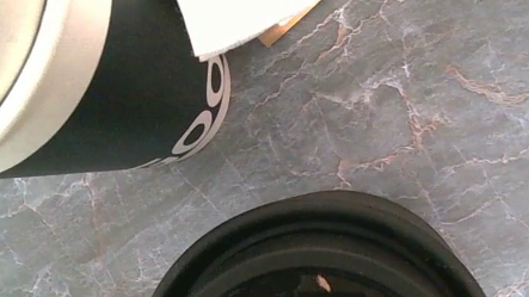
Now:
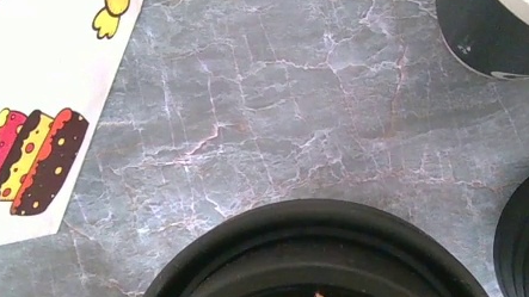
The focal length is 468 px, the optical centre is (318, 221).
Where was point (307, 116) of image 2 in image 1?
[26, 260]
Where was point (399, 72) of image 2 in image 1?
[88, 188]
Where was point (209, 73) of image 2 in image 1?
out of view
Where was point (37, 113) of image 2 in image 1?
out of view
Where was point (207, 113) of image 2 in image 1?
out of view
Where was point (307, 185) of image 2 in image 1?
out of view
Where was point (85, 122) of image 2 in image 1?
out of view
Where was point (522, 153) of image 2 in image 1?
hidden
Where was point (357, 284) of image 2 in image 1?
moved
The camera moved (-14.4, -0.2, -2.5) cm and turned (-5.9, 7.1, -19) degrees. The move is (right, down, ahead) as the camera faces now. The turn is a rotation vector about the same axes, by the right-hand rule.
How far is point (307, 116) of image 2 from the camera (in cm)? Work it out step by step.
In image 1: (26, 260)
Lens distortion: small
Without the rotation = (26, 260) rotated by (5.9, -7.1, 19) degrees = (-52, 97)
Disparity in x = -52 − 307 = -359 px
Pixels from centre = -52 − 318 = -370 px
Depth = (focal length × move right − pixels from centre × move ahead) ÷ disparity = (468 × (-14.4) − (-370) × (-2.5)) ÷ (-359) = (-6739.2 − 925) ÷ (-359) = -7664.2 ÷ (-359) = 21.3 cm
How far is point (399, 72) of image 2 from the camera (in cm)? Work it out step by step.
In image 1: (88, 188)
Lens distortion: small
Without the rotation = (88, 188) rotated by (5.9, -7.1, 19) degrees = (40, 45)
Disparity in x = 40 − 399 = -359 px
Pixels from centre = 40 − 318 = -278 px
Depth = (focal length × move right − pixels from centre × move ahead) ÷ disparity = (468 × (-14.4) − (-278) × (-2.5)) ÷ (-359) = (-6739.2 − 695) ÷ (-359) = -7434.2 ÷ (-359) = 20.7 cm
